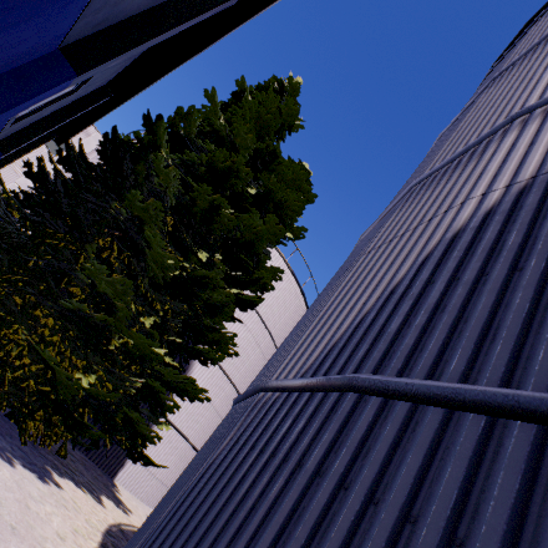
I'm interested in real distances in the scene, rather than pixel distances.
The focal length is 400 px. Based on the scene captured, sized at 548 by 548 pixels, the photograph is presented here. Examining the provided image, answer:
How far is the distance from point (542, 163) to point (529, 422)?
202cm

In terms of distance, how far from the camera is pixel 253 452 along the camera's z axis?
2734 mm

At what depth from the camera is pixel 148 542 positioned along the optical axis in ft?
10.0

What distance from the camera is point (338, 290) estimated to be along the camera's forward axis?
13.3 ft

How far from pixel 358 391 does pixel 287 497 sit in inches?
23.9

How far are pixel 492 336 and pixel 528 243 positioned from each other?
0.67 meters

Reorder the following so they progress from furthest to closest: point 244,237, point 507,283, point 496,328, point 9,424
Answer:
1. point 244,237
2. point 9,424
3. point 507,283
4. point 496,328

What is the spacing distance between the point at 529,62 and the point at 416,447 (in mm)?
5637

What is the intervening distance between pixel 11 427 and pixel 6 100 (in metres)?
8.18

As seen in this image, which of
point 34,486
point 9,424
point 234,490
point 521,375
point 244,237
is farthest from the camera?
point 244,237

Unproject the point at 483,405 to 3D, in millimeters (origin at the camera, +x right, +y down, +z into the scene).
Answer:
(801, 489, 1576)

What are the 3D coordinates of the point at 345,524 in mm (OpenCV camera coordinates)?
(279, 956, 1663)

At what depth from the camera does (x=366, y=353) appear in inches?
97.3

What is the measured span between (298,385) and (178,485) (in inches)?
74.8

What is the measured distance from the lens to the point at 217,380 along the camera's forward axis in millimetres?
19477

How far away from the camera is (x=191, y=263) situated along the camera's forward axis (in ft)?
38.1

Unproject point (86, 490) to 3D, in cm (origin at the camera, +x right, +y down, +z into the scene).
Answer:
(-502, 569, 1151)

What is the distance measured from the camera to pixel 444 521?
4.59 feet

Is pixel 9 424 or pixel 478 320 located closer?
pixel 478 320

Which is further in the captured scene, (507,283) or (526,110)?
(526,110)

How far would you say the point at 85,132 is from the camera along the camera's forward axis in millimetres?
31800

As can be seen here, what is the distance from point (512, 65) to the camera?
19.3 ft

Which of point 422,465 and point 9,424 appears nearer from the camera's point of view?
point 422,465
